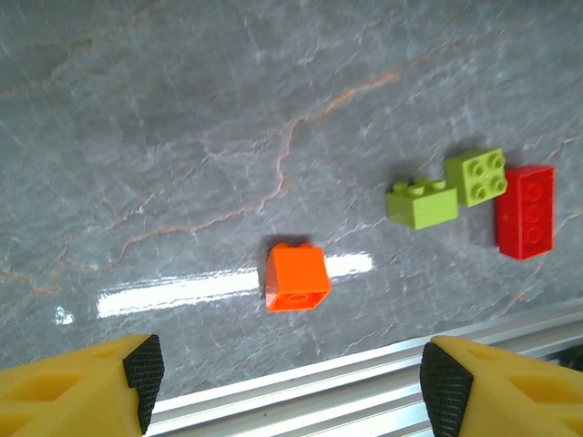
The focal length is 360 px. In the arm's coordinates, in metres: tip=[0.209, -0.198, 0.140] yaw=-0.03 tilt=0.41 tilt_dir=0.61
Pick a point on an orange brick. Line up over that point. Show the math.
Orange brick: at (296, 278)
Spot straight below the gripper: (221, 236)
Error right in the picture ~ 0.038 m
Error up in the picture ~ -0.022 m
Picture right, in the arm's axes = (cos(yaw), sin(yaw)) = (cos(-0.03), sin(-0.03)) = (1.000, -0.030)
Picture up, in the arm's axes = (-sin(yaw), cos(yaw)) = (0.030, 1.000)
Move = error right * picture right + error up * picture up = 0.038 * (1.000, -0.030) + (-0.022) * (0.030, 1.000) = (0.037, -0.023) m
New position = tip + move = (0.209, -0.198) + (0.037, -0.023) = (0.246, -0.221) m
Length of the move = sqrt(0.037**2 + (-0.023)**2) = 0.044 m
Lined up already (within 0.02 m)? 0.044 >= 0.02, so no
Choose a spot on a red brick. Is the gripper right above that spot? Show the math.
Red brick: at (526, 212)
Spot straight below the gripper: (221, 236)
Error right in the picture ~ 0.210 m
Error up in the picture ~ 0.002 m
Picture right, in the arm's axes = (cos(yaw), sin(yaw)) = (cos(-0.03), sin(-0.03)) = (1.000, -0.030)
Picture up, in the arm's axes = (-sin(yaw), cos(yaw)) = (0.030, 1.000)
Move = error right * picture right + error up * picture up = 0.210 * (1.000, -0.030) + 0.002 * (0.030, 1.000) = (0.210, -0.004) m
New position = tip + move = (0.209, -0.198) + (0.210, -0.004) = (0.419, -0.202) m
Length of the move = sqrt(0.210**2 + (-0.004)**2) = 0.210 m
Lined up (within 0.02 m)? 0.210 >= 0.02, so no
